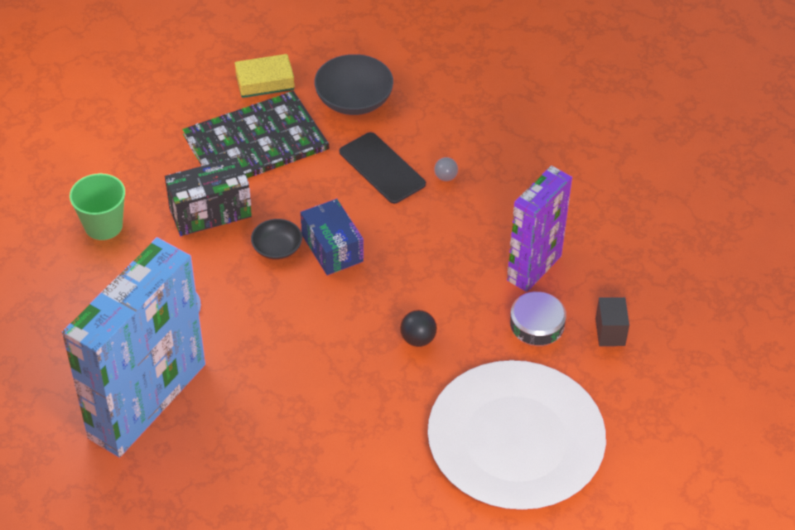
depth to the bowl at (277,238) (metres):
2.63
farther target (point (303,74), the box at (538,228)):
point (303,74)
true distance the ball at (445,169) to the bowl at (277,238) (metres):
0.30
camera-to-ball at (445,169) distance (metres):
2.69
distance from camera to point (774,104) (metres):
2.85
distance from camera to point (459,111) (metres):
2.83
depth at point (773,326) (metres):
2.53
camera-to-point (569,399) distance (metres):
2.42
